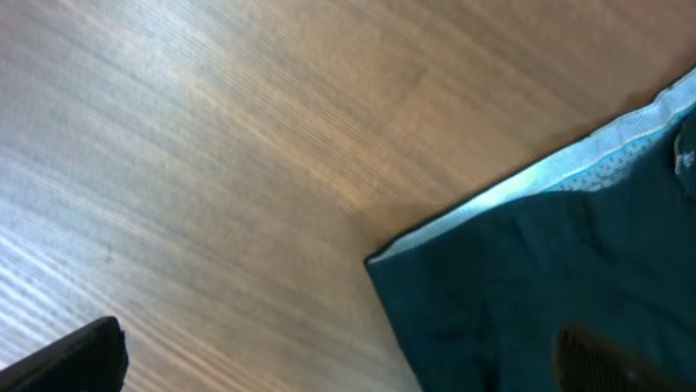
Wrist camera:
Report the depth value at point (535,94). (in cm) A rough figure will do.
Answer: About 29 centimetres.
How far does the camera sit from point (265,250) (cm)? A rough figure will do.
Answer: About 28 centimetres.
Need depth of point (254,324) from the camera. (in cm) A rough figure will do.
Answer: About 29 centimetres.
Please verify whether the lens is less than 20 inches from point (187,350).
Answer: Yes.
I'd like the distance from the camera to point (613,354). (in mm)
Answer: About 78 millimetres.
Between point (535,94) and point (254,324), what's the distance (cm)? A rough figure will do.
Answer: About 24 centimetres.
